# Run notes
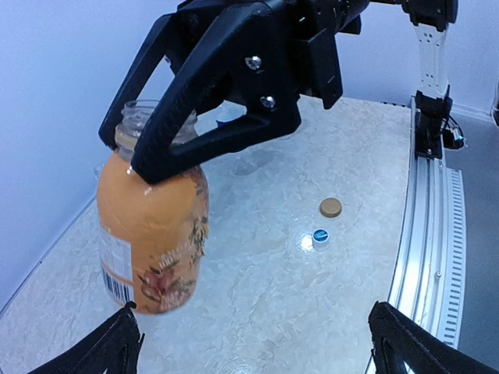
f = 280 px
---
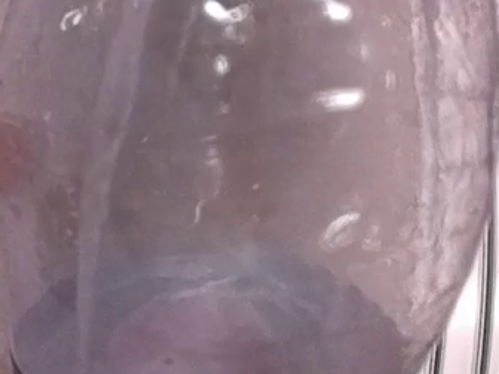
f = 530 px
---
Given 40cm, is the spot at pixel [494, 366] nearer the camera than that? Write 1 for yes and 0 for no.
1

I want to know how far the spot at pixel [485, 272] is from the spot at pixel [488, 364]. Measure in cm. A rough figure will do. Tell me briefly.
Around 6cm.

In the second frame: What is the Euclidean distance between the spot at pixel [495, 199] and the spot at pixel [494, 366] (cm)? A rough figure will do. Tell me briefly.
Somewhere around 10cm.

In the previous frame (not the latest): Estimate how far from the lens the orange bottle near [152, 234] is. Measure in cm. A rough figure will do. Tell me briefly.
11cm from the camera.

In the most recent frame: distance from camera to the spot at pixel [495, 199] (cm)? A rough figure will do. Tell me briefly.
Maybe 30cm.

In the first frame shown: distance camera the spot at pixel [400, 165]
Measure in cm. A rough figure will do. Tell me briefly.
Its depth is about 54cm.

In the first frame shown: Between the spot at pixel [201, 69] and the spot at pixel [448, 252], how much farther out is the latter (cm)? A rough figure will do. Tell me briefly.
About 28cm further away.

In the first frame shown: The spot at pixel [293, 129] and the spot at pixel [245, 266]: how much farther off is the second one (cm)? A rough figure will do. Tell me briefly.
32cm.

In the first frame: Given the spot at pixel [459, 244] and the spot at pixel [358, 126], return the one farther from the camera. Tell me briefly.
The spot at pixel [358, 126].

